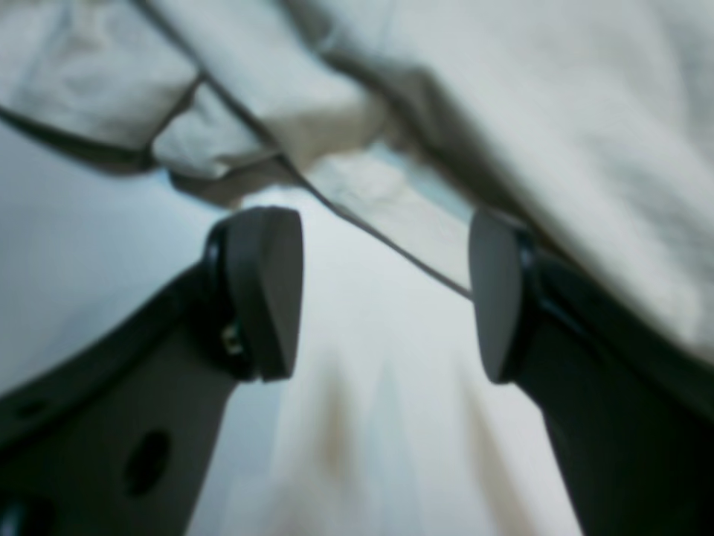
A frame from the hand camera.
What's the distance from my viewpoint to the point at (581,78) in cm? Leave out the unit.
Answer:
22.8
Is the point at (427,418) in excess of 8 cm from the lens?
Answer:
Yes
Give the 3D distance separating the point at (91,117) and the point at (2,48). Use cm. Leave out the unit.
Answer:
5.3
